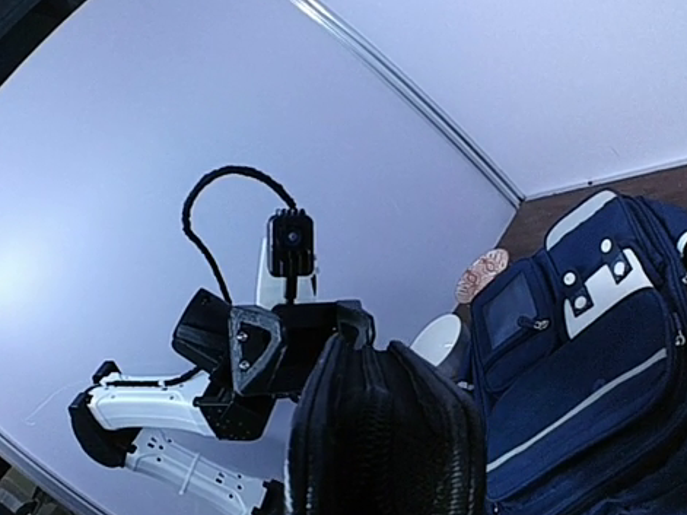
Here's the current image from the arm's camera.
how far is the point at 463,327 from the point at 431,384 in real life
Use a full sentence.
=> Between the point at 431,384 and the point at 463,327, the distance is 658 mm.
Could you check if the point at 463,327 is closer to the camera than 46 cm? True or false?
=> false
